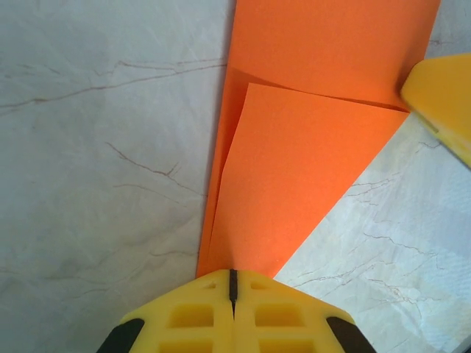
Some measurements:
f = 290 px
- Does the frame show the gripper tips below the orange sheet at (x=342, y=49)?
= yes
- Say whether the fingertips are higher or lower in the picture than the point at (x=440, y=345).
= higher
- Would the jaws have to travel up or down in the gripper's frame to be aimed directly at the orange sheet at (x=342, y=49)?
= up
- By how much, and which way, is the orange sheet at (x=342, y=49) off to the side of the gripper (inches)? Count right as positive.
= 1.4
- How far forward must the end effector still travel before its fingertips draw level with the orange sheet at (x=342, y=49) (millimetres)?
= 33
